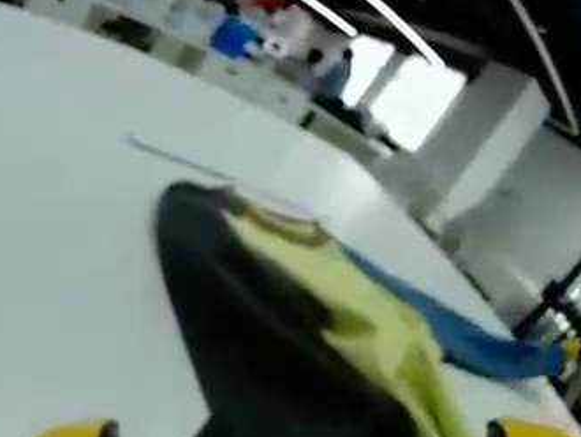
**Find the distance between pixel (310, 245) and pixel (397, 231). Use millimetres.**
Somewhere around 387 mm.

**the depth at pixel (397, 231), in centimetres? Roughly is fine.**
Depth: 73 cm.

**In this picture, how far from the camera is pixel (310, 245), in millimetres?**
Depth: 390 mm.

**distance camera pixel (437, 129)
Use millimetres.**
Pixel (437, 129) sits about 4359 mm away.

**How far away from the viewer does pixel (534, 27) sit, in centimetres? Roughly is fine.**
Roughly 255 cm.

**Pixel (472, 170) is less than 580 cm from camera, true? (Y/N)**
Y.

